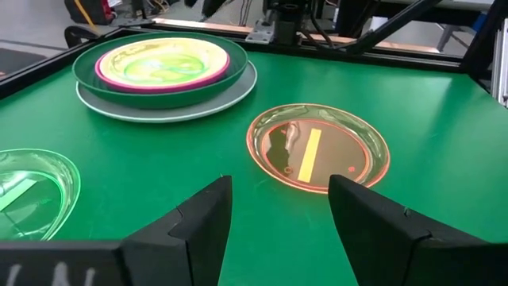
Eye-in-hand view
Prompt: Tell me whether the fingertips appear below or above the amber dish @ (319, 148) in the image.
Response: Below.

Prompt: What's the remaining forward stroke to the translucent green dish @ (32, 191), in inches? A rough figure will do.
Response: 4 inches.

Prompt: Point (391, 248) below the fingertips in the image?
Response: Yes.

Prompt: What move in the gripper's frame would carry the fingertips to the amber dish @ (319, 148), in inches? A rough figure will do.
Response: 2 inches right; 2 inches down; 7 inches forward.

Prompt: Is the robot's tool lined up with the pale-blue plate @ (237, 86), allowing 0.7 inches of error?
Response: No.

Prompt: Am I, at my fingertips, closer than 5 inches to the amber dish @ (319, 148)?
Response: No.

